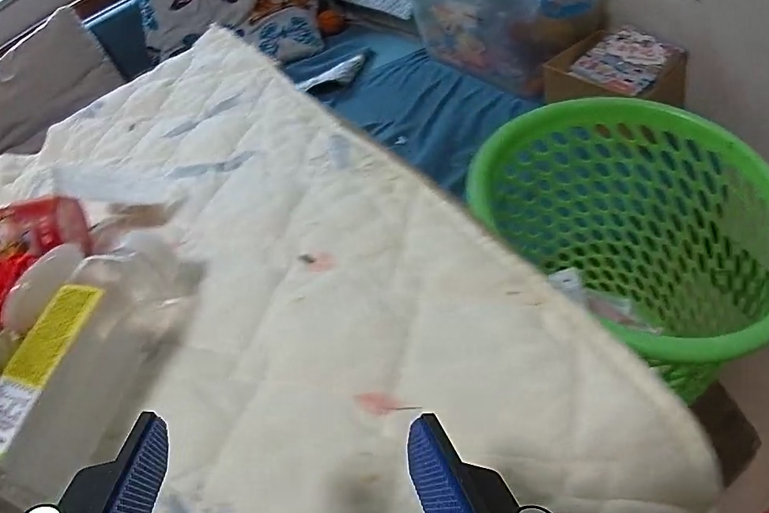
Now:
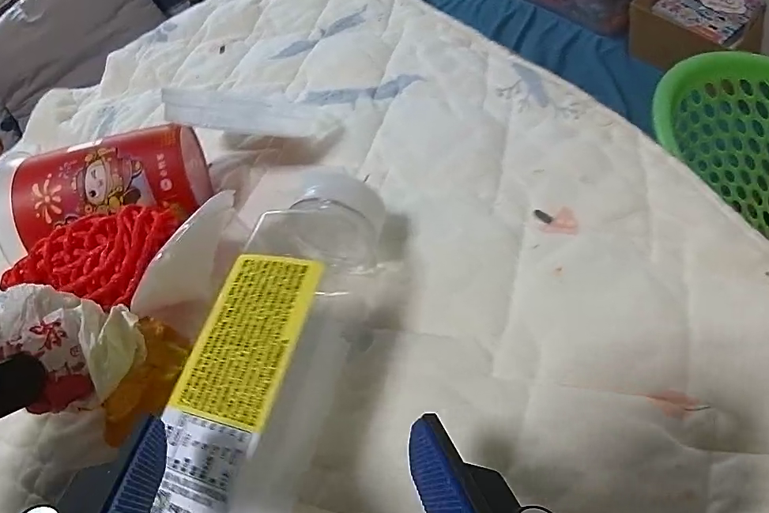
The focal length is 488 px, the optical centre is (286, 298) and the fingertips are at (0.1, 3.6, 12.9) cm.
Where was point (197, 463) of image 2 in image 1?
[6, 407]
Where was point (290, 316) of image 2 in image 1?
[74, 322]
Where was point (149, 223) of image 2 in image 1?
[25, 266]
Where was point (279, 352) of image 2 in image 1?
[62, 343]
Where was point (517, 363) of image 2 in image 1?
[252, 369]
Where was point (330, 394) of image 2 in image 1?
[122, 386]
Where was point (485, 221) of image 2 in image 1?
[260, 265]
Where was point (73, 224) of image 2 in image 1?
out of view
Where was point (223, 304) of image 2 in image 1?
[45, 315]
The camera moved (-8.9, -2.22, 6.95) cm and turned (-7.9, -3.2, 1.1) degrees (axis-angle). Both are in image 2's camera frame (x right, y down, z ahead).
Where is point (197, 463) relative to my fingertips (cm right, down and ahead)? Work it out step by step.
Same point in image 1: (6, 407)
Lens distortion: too large to triangulate
Depth by eye ≈ 13.1 cm
Right of the camera ≈ -2.5 cm
Down from the camera ≈ 4.7 cm
Offset = (right, down, depth) − fingertips = (-2.5, 4.7, 13.1) − (0.1, 3.6, 12.9) = (-2.6, 1.1, 0.2) cm
Between the fingers? maybe
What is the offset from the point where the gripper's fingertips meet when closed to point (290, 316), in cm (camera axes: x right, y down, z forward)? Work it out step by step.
Same point in image 1: (74, 322)
Lens distortion: too large to triangulate
Depth by eye ≈ 15.0 cm
Right of the camera = (x − centre x) × depth / focal length = (290 − 286) × 15.0 / 488 = 0.1 cm
Down from the camera = (y − centre y) × depth / focal length = (316 − 298) × 15.0 / 488 = 0.6 cm
Offset = (right, down, depth) − fingertips = (0.1, 0.6, 15.0) − (0.1, 3.6, 12.9) = (0.0, -3.0, 2.1) cm
Between the fingers? no
